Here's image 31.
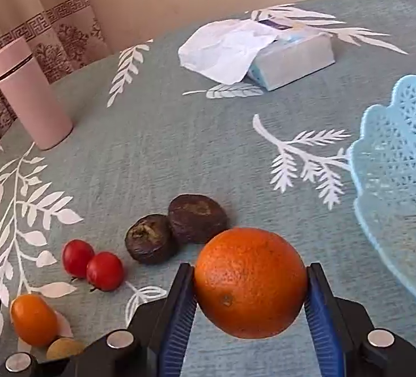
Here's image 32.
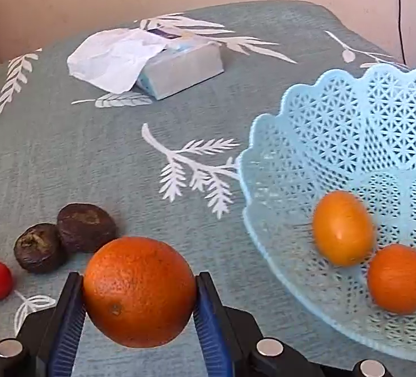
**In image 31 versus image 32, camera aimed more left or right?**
left

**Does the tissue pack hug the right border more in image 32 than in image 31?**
no

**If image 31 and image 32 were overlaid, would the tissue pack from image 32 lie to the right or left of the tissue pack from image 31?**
left

